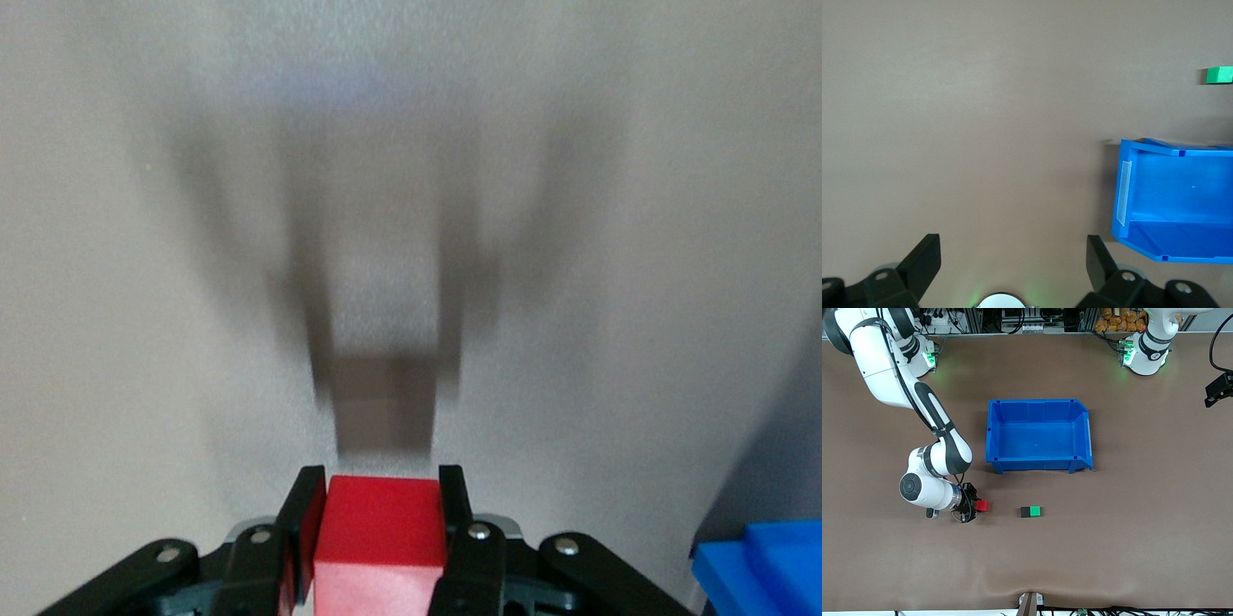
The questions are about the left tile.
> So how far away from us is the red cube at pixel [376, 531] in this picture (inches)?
Around 5.3 in.
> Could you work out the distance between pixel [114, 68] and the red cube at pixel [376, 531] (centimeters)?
Around 14.3 cm.
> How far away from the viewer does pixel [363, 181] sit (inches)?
Around 5.8 in.
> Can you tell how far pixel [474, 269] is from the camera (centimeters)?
Around 16.1 cm.
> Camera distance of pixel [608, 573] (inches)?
Around 3.9 in.
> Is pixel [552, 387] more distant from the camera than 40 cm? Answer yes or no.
No.
